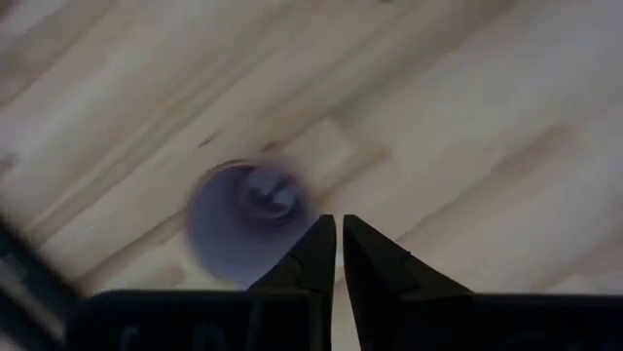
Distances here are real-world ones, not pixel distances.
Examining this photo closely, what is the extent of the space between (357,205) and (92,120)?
9.88 inches

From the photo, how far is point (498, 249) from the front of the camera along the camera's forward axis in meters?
0.302

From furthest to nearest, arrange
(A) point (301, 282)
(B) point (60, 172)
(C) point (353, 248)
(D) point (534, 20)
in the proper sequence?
(B) point (60, 172), (D) point (534, 20), (C) point (353, 248), (A) point (301, 282)

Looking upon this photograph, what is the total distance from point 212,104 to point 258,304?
0.873ft

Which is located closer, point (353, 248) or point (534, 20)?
point (353, 248)

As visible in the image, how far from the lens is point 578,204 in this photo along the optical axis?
0.960ft

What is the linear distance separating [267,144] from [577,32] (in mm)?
279

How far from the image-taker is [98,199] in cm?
29.4

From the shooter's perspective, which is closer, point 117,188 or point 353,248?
point 353,248

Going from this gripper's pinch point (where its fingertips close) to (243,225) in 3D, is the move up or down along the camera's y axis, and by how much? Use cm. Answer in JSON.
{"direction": "down", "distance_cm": 2.5}

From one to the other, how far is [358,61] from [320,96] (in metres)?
0.043

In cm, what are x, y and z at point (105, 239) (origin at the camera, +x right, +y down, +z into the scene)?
(-20.1, 5.9, 30.2)

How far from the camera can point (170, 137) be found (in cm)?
28.2

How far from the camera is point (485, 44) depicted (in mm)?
264

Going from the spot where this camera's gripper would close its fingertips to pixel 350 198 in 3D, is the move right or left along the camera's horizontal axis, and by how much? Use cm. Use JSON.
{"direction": "right", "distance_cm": 2.4}

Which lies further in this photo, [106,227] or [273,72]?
[106,227]

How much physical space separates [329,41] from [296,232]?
0.172 m

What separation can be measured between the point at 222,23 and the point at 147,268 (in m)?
0.239

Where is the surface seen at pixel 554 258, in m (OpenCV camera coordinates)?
(0.235, 0.078, 0.304)

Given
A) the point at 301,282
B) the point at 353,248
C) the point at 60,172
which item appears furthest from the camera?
the point at 60,172

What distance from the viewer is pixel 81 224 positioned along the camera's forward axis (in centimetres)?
29.9

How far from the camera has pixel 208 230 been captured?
30.0 centimetres

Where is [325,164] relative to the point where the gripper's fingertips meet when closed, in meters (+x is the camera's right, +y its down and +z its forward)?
(0.001, -0.032, 0.176)

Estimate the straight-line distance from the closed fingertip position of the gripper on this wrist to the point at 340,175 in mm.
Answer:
180

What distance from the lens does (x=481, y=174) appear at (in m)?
0.287

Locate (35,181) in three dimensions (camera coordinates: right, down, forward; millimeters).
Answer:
(-260, 3, 290)

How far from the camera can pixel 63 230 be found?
0.300 metres
